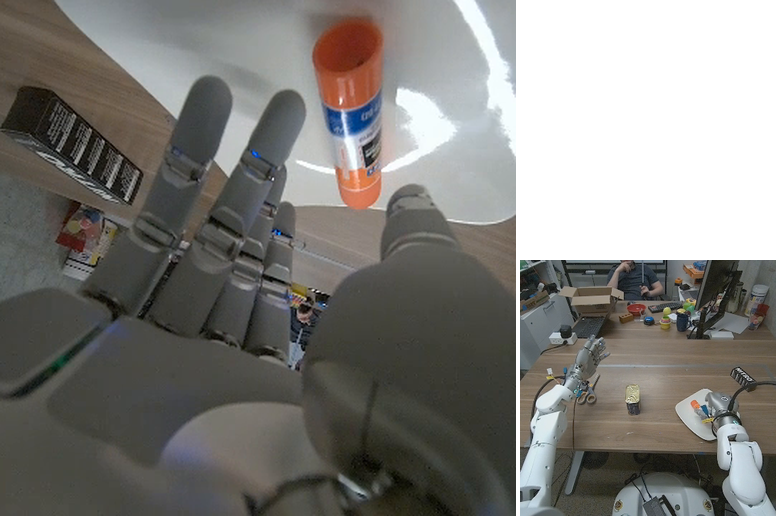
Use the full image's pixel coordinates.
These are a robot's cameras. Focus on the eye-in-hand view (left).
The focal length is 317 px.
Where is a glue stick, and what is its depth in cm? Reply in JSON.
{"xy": [352, 106], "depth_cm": 13.1}
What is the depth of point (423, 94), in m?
0.14
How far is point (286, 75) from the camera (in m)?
0.16
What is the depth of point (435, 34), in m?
0.12
